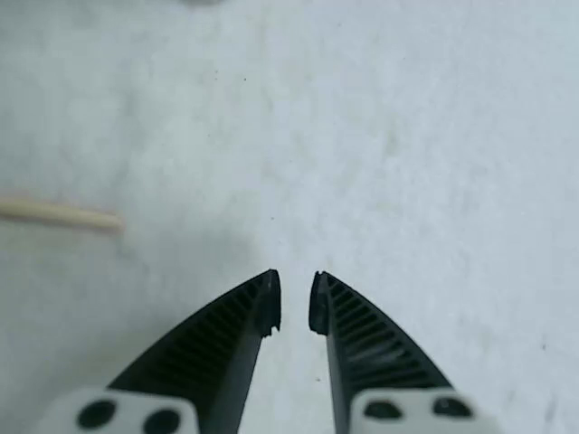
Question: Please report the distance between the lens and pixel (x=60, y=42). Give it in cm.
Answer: 13.9 cm.

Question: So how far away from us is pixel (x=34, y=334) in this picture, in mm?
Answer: 120 mm.

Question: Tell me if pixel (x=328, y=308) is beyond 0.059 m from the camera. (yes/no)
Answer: Yes.

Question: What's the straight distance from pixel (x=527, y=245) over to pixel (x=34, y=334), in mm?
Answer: 199 mm.

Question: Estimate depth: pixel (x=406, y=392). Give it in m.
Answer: 0.079 m.

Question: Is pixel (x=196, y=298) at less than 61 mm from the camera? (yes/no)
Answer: No.

